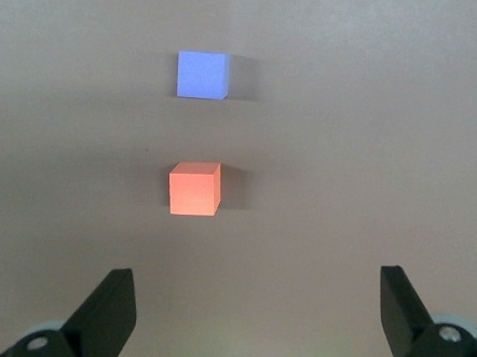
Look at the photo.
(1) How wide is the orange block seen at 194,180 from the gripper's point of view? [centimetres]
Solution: 6.9 cm
